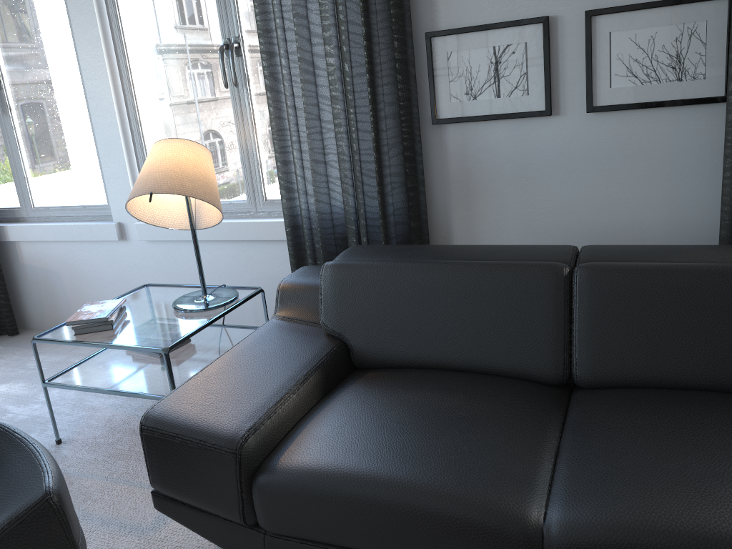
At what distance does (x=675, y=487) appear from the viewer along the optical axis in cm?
116

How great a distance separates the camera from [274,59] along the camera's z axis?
2423mm

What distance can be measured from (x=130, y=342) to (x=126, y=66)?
141cm

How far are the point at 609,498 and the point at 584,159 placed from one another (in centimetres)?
132

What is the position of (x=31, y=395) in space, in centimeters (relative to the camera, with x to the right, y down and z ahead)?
(-142, 62, 269)

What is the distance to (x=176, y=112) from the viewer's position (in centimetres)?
285

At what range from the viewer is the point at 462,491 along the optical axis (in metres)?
1.23

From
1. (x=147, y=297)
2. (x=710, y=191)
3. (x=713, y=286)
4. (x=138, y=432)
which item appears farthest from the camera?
(x=147, y=297)

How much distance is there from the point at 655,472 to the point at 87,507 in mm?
1577

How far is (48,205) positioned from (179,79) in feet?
3.66

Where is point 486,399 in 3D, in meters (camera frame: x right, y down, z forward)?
(0.30, 0.37, 1.57)

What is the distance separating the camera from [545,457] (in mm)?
1343

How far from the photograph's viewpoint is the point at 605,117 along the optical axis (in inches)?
83.8

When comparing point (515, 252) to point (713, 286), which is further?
point (515, 252)

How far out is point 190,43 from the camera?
272 centimetres

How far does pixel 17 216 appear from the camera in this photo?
3383 millimetres

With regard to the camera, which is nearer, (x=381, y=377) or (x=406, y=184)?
(x=381, y=377)

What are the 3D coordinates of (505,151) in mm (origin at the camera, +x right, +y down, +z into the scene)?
(501, -351, 2284)

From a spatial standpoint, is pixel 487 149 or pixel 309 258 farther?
pixel 309 258

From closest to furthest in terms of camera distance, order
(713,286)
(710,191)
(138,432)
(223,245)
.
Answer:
(713,286) < (710,191) < (138,432) < (223,245)

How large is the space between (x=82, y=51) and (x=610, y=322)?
8.32 ft

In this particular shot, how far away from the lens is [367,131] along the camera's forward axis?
2343 millimetres

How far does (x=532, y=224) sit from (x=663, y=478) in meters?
1.25
